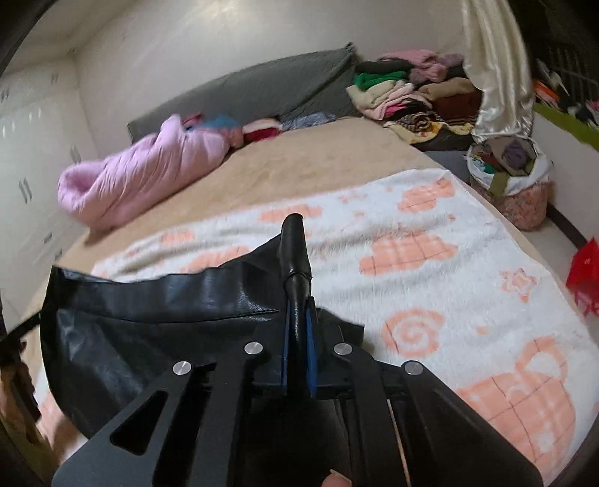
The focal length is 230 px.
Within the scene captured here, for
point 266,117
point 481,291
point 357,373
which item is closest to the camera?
point 357,373

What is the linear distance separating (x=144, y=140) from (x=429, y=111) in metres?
1.613

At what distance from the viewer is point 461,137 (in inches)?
40.62

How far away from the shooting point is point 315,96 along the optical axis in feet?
4.910

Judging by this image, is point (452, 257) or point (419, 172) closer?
point (452, 257)

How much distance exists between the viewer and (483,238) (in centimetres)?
27.3

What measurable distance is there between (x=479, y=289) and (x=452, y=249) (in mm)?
80

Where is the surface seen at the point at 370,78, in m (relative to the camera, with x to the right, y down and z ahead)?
(0.449, -1.046, 1.108)

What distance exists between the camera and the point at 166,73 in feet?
4.748

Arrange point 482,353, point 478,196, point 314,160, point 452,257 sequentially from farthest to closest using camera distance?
1. point 314,160
2. point 478,196
3. point 452,257
4. point 482,353

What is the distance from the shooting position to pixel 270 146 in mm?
1145

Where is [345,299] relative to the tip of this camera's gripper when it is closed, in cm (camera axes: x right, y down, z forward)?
(5.7, 2.9, 14.6)

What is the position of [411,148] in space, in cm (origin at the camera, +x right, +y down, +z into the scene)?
(39.7, -34.2, 68.6)

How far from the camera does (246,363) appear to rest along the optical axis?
0.065 m

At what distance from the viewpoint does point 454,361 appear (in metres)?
0.167

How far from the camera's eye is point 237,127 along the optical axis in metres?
1.266

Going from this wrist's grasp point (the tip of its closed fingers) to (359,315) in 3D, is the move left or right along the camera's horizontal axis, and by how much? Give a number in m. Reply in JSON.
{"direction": "right", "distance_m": 0.069}

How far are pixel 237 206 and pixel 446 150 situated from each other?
4.221 feet

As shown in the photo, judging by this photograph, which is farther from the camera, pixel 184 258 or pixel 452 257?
pixel 184 258

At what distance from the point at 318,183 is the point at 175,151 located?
68.8 centimetres

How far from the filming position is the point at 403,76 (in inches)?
40.55

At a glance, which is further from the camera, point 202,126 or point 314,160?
point 202,126

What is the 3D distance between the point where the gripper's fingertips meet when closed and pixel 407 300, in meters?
0.175

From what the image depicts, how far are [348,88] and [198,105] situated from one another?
1236 mm

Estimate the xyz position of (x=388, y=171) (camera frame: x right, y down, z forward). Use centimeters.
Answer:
(23.7, -19.8, 55.7)

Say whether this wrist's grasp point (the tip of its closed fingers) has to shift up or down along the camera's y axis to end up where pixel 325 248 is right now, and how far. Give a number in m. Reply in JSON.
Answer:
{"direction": "up", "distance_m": 0.033}

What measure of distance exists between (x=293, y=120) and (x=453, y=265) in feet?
5.411
